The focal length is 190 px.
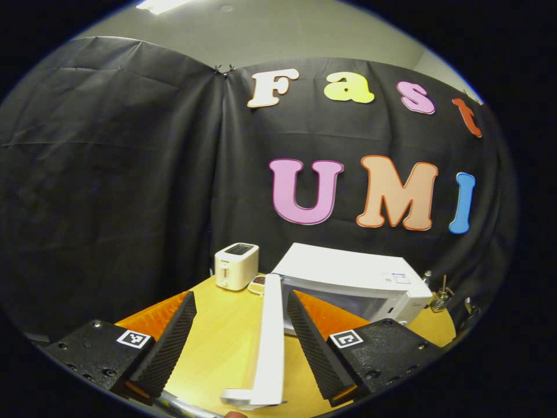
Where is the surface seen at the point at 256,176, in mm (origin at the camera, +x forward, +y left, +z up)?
(828, 98, 167)

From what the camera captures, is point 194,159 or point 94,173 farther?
point 194,159

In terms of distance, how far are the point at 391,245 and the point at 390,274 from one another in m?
0.31

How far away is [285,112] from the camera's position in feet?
2.47

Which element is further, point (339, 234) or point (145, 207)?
point (339, 234)

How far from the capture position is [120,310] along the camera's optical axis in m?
0.41

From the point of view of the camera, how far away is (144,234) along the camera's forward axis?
54.9 centimetres

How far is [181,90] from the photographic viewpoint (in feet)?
2.03

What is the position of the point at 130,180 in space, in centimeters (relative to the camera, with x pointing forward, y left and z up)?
(48.9, 50.6, 11.9)

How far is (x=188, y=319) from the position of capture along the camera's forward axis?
9.8 centimetres

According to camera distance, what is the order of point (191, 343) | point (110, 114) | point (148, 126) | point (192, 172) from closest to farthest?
1. point (191, 343)
2. point (110, 114)
3. point (148, 126)
4. point (192, 172)

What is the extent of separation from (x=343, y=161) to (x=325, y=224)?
29.2cm

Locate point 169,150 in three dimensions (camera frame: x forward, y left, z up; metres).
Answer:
(0.626, 0.434, 0.283)

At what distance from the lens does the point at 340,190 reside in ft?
2.25

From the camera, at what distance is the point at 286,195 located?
2.561ft

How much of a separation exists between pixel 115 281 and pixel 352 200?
94.8cm

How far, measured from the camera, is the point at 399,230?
0.61m

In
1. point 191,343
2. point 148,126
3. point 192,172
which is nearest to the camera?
point 191,343

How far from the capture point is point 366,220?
656mm

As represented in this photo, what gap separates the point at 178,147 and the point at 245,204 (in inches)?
16.45

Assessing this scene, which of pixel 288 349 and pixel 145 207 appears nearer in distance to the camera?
pixel 288 349

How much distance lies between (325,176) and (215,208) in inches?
20.97

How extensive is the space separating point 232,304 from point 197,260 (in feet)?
1.30
